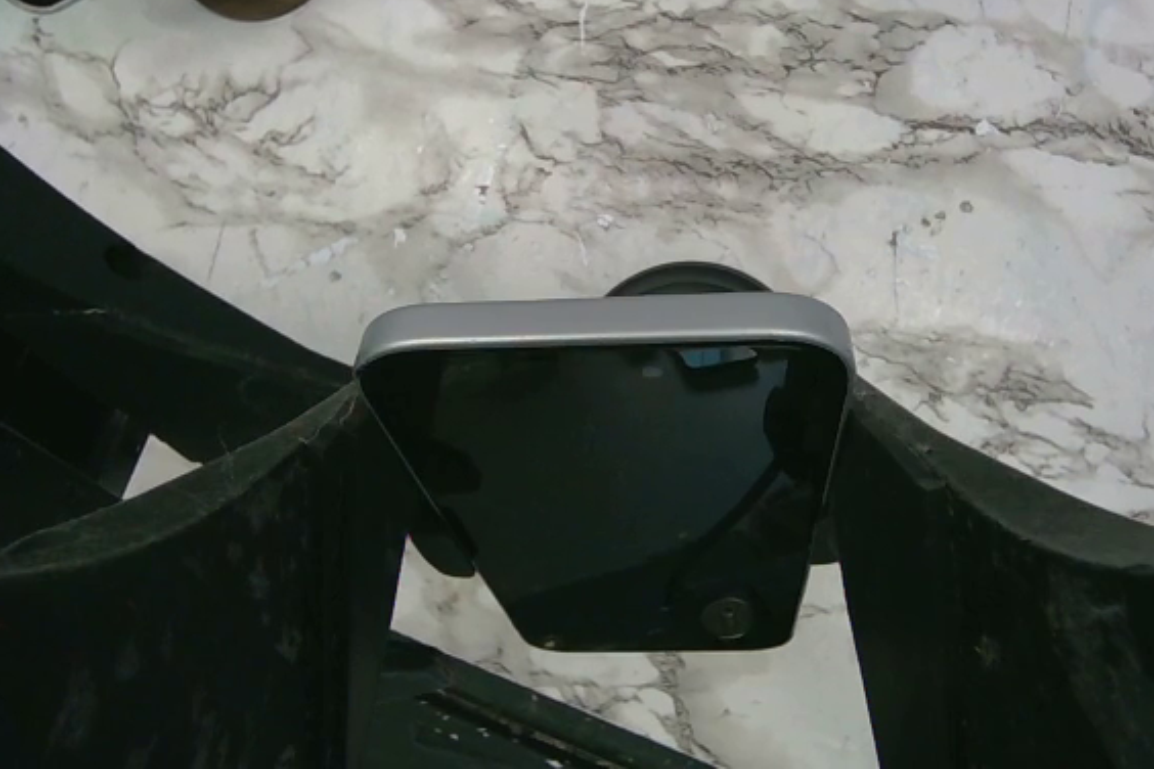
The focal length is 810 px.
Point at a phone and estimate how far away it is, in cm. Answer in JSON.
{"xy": [604, 493], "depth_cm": 13.9}
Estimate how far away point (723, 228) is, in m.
0.373
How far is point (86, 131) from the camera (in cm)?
41.4
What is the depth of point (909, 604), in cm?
9.6
